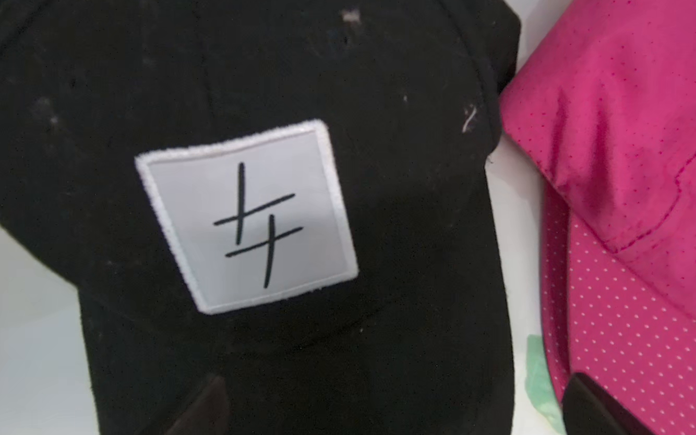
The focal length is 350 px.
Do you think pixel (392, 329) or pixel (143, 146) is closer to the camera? pixel (143, 146)
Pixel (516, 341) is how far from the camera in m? 0.149 metres
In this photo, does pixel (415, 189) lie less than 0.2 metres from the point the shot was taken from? yes
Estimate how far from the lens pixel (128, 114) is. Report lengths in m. 0.105 metres
